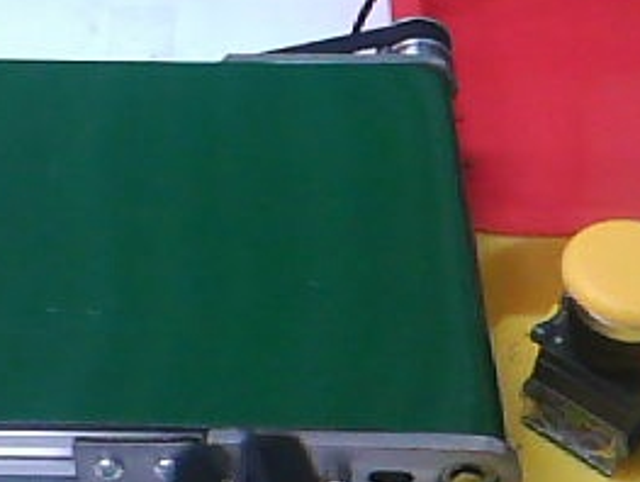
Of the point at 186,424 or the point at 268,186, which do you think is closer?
the point at 186,424

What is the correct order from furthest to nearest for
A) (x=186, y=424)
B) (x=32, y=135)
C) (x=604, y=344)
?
(x=32, y=135) → (x=604, y=344) → (x=186, y=424)

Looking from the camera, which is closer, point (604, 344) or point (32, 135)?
point (604, 344)

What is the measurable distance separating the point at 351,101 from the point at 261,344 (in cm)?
10.4

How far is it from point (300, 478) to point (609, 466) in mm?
297

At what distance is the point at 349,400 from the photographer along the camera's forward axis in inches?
12.49

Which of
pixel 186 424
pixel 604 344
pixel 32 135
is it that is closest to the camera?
pixel 186 424

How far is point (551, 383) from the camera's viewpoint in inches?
14.85

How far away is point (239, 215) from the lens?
36.0 centimetres

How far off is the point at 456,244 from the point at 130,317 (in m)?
0.098

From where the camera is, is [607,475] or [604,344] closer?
[604,344]

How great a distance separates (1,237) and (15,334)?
3.7cm

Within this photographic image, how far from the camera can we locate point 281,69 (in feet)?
1.327

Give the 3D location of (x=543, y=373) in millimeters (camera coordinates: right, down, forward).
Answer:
(69, 41, 379)

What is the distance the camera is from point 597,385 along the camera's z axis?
36.4 cm

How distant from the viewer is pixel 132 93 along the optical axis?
39.4 cm

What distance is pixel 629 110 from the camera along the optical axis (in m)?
0.508

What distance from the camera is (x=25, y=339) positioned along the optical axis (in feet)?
1.066

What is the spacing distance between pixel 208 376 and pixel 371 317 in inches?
1.94

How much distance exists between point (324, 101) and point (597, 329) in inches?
4.56

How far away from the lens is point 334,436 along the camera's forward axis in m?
0.309

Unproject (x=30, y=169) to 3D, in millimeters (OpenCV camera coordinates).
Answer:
(-90, -22, 368)

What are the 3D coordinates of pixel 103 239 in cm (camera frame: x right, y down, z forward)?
(-6.4, 0.0, 35.1)
